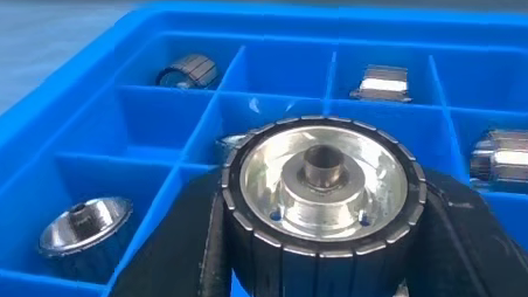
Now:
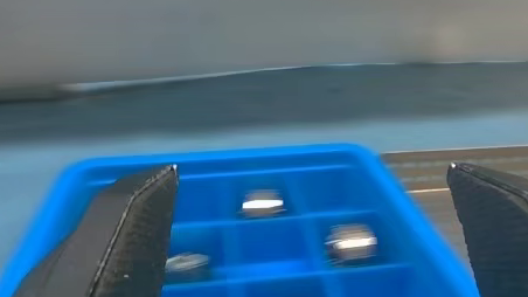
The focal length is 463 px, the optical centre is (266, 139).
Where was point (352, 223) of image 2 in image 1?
[522, 129]
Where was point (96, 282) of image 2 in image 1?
on the gripper
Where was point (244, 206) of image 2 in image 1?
[364, 85]
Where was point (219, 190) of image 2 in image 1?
[329, 59]
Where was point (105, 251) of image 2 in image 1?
on the gripper
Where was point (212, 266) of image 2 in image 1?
hidden
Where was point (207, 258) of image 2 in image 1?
hidden
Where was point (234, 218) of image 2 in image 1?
[343, 97]
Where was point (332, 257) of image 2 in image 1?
[478, 175]
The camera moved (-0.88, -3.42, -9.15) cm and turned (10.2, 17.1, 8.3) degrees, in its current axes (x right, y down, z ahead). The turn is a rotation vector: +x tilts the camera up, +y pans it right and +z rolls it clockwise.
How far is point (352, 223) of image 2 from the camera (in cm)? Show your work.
Match in image 1: (522, 129)
Lens distortion: small
With the camera's turn undone = (522, 129) rotated by (-10.2, -17.1, -8.3) degrees = (366, 185)
Parallax in y = 185 - 223 = -38 px
Pixels from centre = 185 - 139 = 46 px
Depth = (focal length * move down - pixels from centre * move ahead) / parallax = (463 * (-3.42) - 46 * (-9.15)) / (-38) = (-1583.46 - (-420.9)) / (-38) = -1162.56 / (-38) = 30.6 cm
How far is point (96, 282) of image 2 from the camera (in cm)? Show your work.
Match in image 1: it moves with the camera, so can't triangulate
Estimated depth ≈ 6.4 cm
